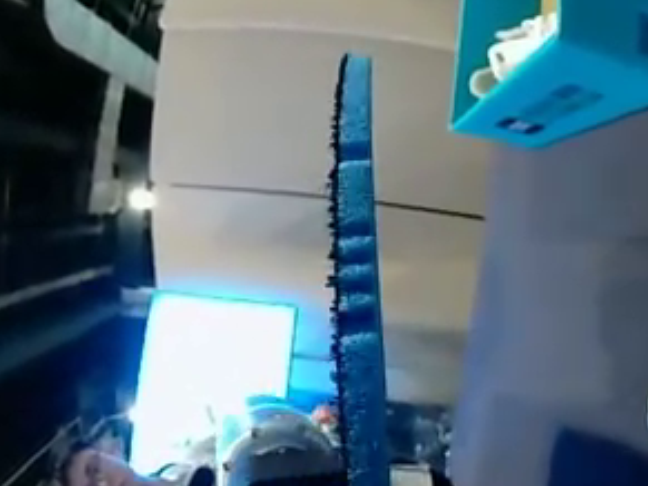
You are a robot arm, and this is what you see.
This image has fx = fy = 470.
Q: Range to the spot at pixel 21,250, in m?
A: It's about 4.813 m away.
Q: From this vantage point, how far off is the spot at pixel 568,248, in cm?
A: It's roughly 52.8 cm from the lens.
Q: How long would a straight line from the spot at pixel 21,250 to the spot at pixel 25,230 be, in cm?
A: Straight line: 24.1 cm.
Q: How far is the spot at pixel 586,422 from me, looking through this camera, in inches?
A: Approximately 16.4 in.
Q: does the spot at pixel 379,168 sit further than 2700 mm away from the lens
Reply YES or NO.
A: NO.
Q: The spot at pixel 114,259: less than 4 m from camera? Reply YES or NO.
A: NO.
